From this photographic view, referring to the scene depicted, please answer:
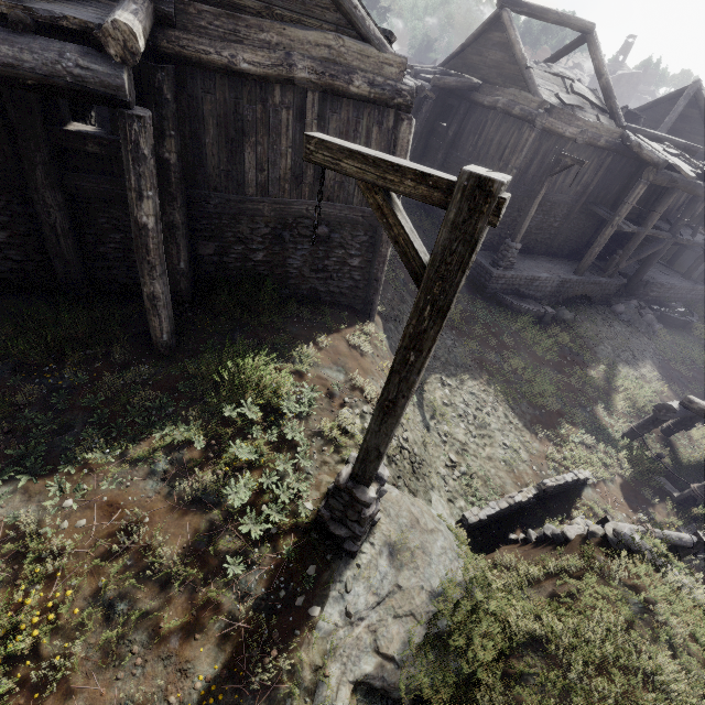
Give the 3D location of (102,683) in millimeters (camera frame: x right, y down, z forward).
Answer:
(-2428, 3221, 3430)

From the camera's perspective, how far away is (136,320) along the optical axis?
7547 mm

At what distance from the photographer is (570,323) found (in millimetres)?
16375

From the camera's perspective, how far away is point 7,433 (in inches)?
200

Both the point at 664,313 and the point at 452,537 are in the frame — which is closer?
the point at 452,537

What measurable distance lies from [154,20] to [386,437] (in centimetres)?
728

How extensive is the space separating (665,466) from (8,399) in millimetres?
16694

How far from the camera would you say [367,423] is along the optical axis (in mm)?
7016

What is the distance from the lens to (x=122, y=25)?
4.13 m

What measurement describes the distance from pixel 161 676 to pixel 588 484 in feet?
36.8

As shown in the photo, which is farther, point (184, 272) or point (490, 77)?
point (490, 77)

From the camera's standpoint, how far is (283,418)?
20.9ft

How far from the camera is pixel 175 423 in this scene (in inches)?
228

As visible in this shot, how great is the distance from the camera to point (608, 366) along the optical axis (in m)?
15.3

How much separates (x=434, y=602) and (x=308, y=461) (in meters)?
2.60

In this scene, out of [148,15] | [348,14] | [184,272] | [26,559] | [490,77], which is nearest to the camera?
[26,559]

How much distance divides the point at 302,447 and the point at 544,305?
50.3 feet

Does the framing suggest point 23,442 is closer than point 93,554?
No

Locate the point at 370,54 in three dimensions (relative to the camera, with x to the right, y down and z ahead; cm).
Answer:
(35, -566, 669)

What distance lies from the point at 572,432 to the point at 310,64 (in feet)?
41.1

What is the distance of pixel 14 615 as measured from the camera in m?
3.52

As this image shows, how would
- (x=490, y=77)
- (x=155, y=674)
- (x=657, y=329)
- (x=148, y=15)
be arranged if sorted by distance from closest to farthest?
1. (x=155, y=674)
2. (x=148, y=15)
3. (x=490, y=77)
4. (x=657, y=329)

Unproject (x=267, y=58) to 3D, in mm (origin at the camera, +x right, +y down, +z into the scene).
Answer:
(-1514, -5205, 6250)
